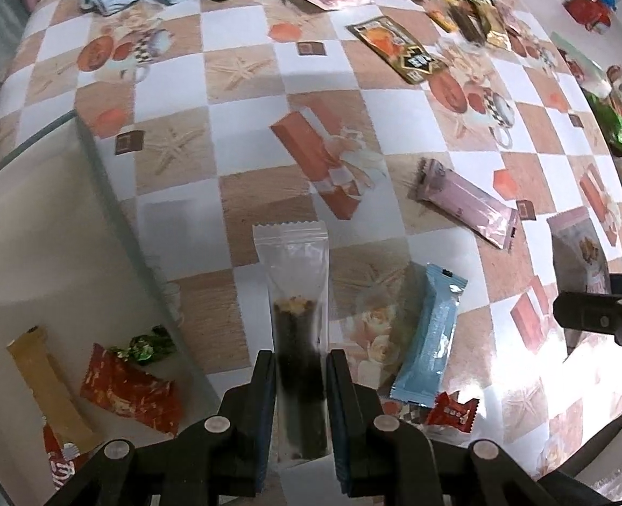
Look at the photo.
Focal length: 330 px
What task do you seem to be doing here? Sorting wrapped snacks into a container
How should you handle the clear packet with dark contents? Grip it gently, without tearing the plastic
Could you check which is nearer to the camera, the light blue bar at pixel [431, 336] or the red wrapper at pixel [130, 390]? the red wrapper
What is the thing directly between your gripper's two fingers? A clear packet with dark contents
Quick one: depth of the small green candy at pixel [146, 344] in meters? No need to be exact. 0.18 metres
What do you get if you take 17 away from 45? 28
